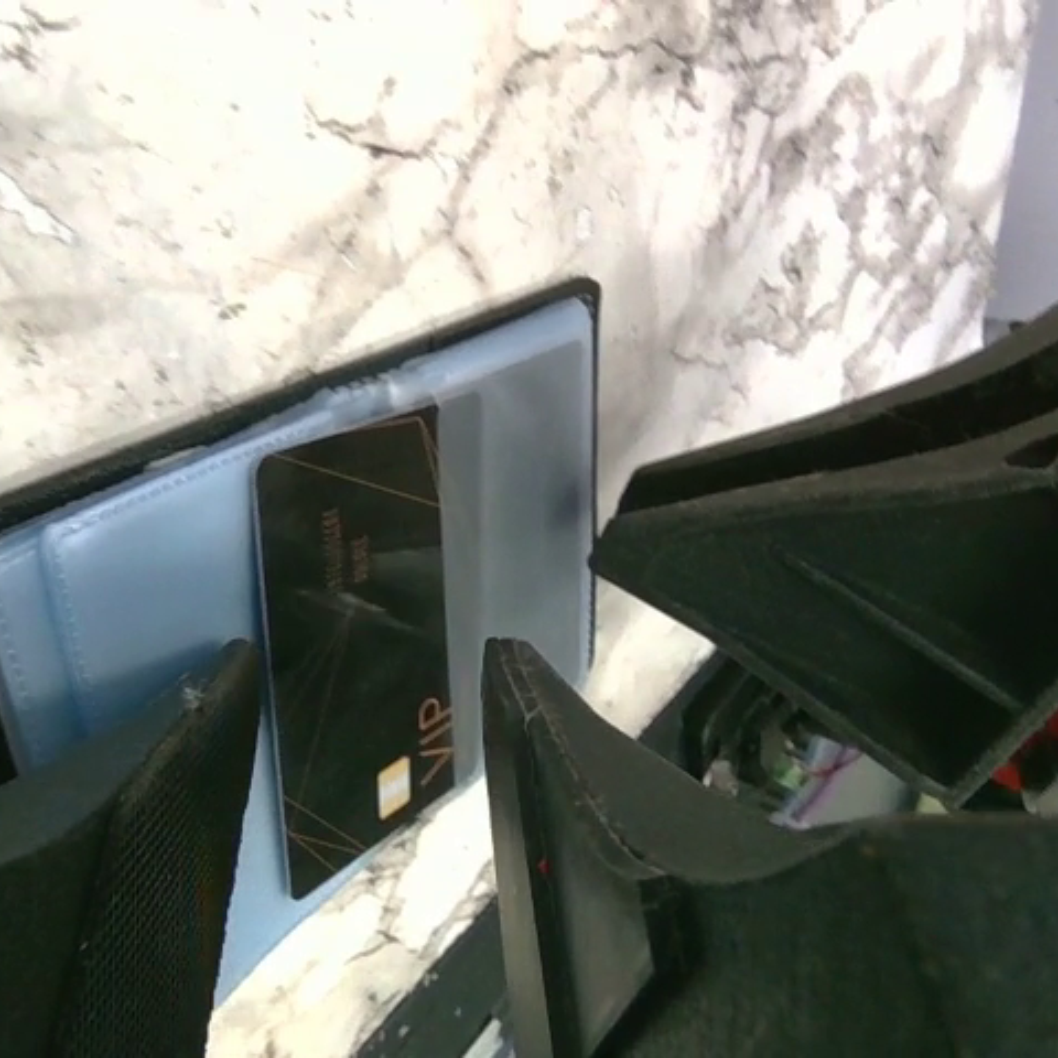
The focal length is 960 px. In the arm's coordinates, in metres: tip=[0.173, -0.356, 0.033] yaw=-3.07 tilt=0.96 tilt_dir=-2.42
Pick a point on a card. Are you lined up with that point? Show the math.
Card: at (351, 574)
Spot straight below the gripper: (307, 633)
Gap right in the image ~ 0.011 m
Gap up in the image ~ 0.007 m
Image right, in the arm's axes = (cos(yaw), sin(yaw)) = (cos(-3.07), sin(-3.07)) = (-0.997, -0.072)
Image up, in the arm's axes = (-sin(yaw), cos(yaw)) = (0.072, -0.997)
Move = gap right * image right + gap up * image up = 0.011 * (-0.997, -0.072) + 0.007 * (0.072, -0.997) = (-0.010, -0.008) m
New position = tip + move = (0.173, -0.356) + (-0.010, -0.008) = (0.163, -0.364) m
Distance to move = sqrt((-0.010)**2 + (-0.008)**2) = 0.013 m
Lined up (within 0.02 m)? 0.013 < 0.02, so yes
